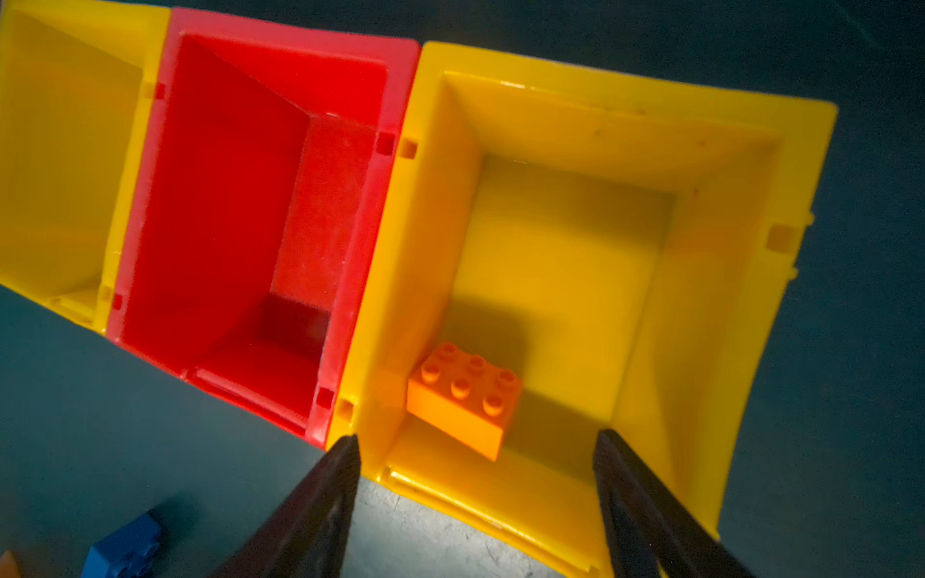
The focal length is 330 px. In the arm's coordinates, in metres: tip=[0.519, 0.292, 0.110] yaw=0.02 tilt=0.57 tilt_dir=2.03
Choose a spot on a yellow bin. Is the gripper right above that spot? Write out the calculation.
Yellow bin: pixel (595, 219)
Where the gripper would land: (490, 393)
Error right in the image ≈ 0.049 m
Error up in the image ≈ 0.076 m
Image right, in the arm's axes = (cos(yaw), sin(yaw)) = (cos(0.02), sin(0.02)) = (1.000, 0.020)
Image up, in the arm's axes = (-sin(yaw), cos(yaw)) = (-0.020, 1.000)
Move = error right × image right + error up × image up = 0.049 × (1.000, 0.020) + 0.076 × (-0.020, 1.000) = (0.047, 0.077) m
Target = tip + move = (0.519, 0.292) + (0.047, 0.077) = (0.566, 0.369) m
Distance to move = √(0.047² + 0.077²) = 0.090 m
Lined up (within 0.02 m)? 0.090 ≥ 0.02, so no
